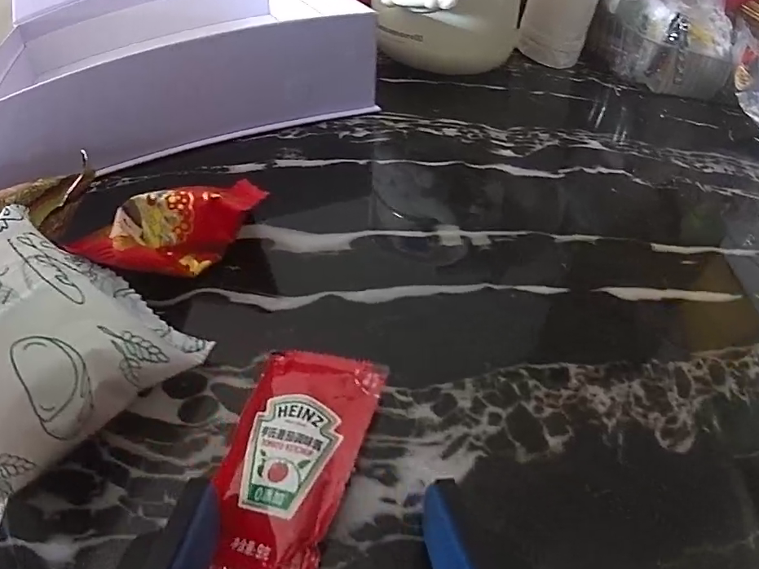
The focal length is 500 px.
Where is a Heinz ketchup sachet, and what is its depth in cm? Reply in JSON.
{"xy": [281, 478], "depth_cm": 12.6}
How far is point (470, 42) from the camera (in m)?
0.248
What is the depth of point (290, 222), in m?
0.196
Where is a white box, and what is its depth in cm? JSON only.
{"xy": [159, 33], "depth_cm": 34.6}
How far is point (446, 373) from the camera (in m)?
0.152
